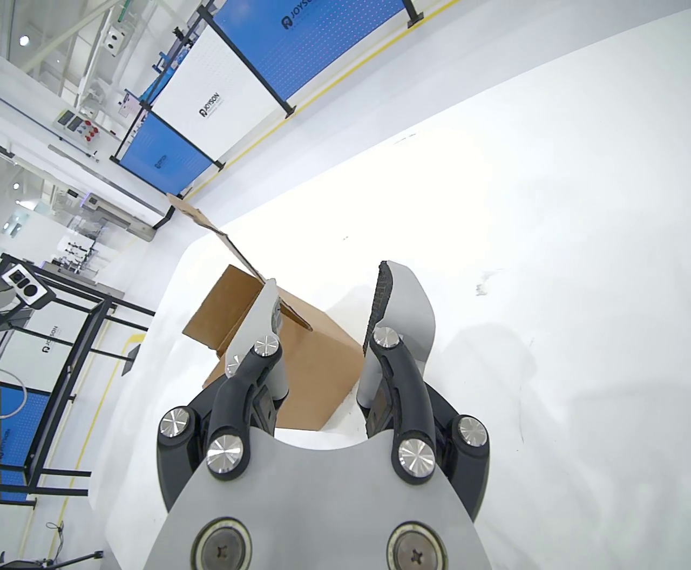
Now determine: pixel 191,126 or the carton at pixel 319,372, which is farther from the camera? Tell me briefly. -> Of pixel 191,126 and the carton at pixel 319,372, the camera is farther from pixel 191,126.
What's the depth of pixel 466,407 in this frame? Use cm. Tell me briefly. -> The distance between the lens and pixel 466,407 is 15.8 cm.
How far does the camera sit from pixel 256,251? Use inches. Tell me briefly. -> Pixel 256,251 lies at roughly 17.1 in from the camera.
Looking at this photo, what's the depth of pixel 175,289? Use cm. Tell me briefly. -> From where the picture was taken, pixel 175,289 is about 59.8 cm away.
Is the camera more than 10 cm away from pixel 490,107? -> Yes
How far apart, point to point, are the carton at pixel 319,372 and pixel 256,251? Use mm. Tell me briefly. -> The distance of the carton at pixel 319,372 from pixel 256,251 is about 298 mm.
